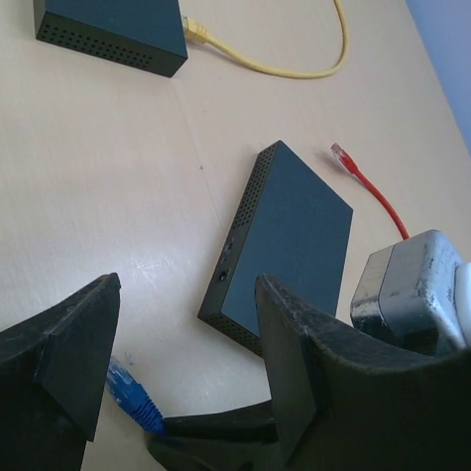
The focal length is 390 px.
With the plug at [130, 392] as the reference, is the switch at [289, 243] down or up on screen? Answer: up
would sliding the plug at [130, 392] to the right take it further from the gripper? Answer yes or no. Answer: no
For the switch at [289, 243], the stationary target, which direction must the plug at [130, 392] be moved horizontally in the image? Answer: right
